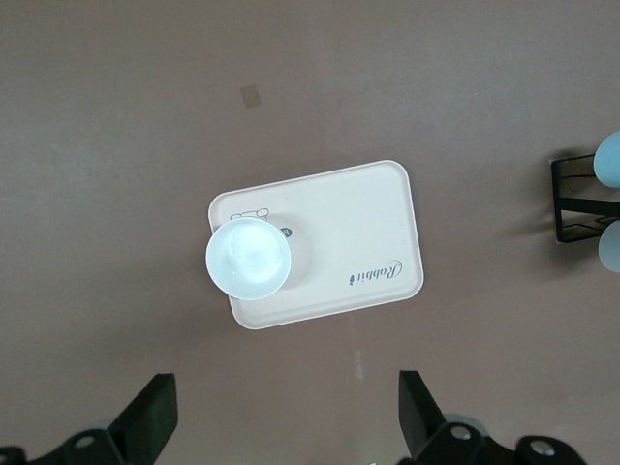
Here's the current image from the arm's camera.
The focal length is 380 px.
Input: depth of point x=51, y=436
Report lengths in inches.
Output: 24 in or so.
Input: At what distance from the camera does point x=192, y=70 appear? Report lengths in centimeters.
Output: 54 cm.
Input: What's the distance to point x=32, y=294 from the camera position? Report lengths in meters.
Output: 0.58 m.
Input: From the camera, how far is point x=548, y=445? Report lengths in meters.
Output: Approximately 0.09 m.
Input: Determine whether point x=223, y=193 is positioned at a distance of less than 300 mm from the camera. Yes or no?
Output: No
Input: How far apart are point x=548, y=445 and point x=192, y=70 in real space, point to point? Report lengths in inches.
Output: My estimate is 23 in.
